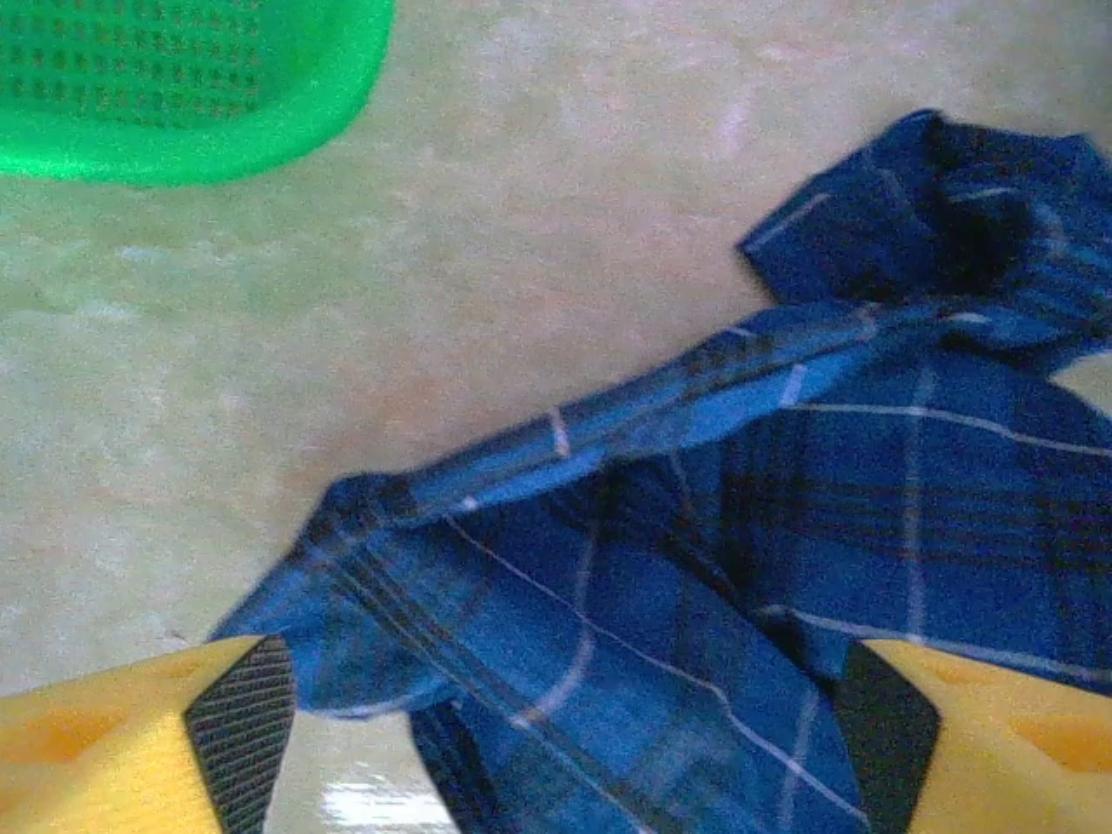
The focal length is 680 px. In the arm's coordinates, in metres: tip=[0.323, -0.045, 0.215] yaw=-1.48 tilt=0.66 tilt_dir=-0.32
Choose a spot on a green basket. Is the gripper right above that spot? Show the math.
Green basket: at (174, 87)
Where the gripper would land: (453, 549)
Offset right in the picture ≈ -0.104 m
Offset up in the picture ≈ 0.174 m
Picture right, in the arm's axes = (cos(yaw), sin(yaw)) = (cos(-1.48), sin(-1.48)) = (0.091, -0.996)
Picture up, in the arm's axes = (-sin(yaw), cos(yaw)) = (0.996, 0.091)
Move = offset right × picture right + offset up × picture up = -0.104 × (0.091, -0.996) + 0.174 × (0.996, 0.091) = (0.164, 0.119) m
Target = tip + move = (0.323, -0.045) + (0.164, 0.119) = (0.487, 0.074) m
Distance to move = √(0.164² + 0.119²) = 0.203 m
Lined up (within 0.02 m)? 0.203 ≥ 0.02, so no
